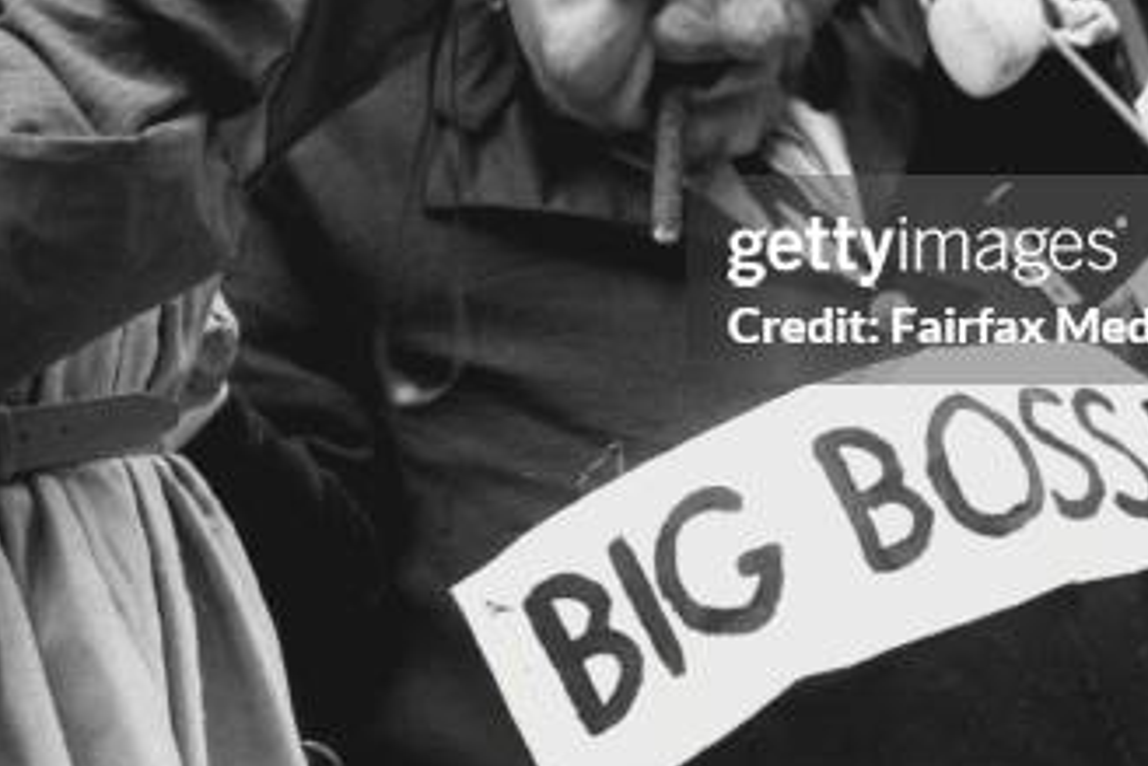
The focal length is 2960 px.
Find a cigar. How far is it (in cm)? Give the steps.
Position in the image: (666, 166)
Edge pixels: (663, 243), (673, 89)
Apparent size = sqrt((673 - 663)**2 + (243 - 89)**2) = 154 px
Actual size ~ 12.2 cm
Depth = focal length * actual size / apparent size = 2960 * 12.2 / 154 = 234.5 cm
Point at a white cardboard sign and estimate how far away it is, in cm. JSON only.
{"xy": [831, 550], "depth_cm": 218.6}
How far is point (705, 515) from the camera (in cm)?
221.2
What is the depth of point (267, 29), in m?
1.566
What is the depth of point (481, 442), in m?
2.294
